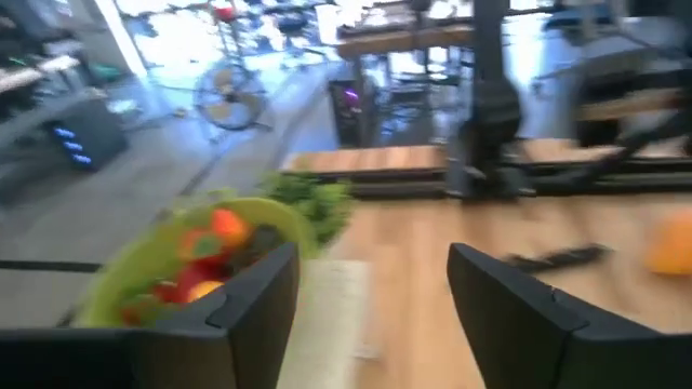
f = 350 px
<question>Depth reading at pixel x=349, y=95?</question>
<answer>Roughly 2.43 meters.</answer>
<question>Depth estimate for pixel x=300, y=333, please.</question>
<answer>Roughly 0.26 meters.</answer>
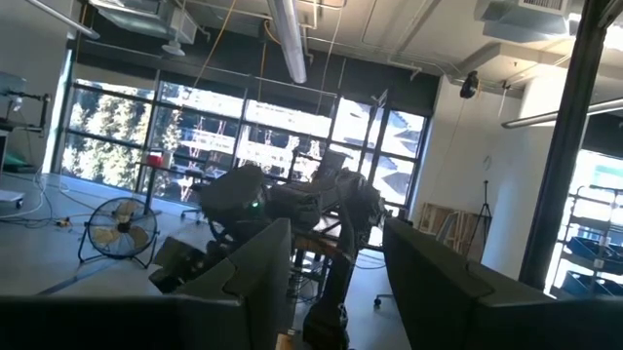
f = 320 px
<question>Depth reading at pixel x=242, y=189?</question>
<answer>Roughly 0.35 meters.</answer>
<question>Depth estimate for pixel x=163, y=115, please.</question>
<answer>Roughly 4.70 meters.</answer>
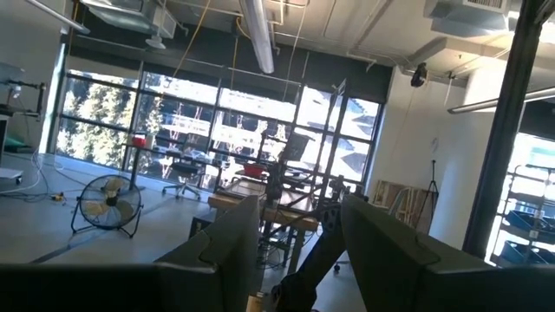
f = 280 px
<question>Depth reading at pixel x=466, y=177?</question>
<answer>Roughly 4.03 meters.</answer>
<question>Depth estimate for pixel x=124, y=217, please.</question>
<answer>Roughly 2.95 meters.</answer>
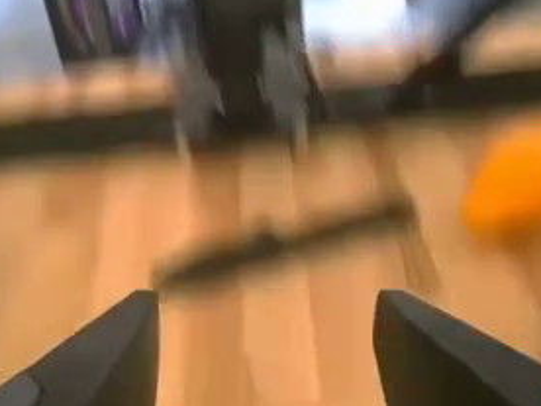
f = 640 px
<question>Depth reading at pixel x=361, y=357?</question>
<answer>Roughly 0.38 meters.</answer>
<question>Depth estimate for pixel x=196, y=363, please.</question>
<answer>Roughly 0.39 meters.</answer>
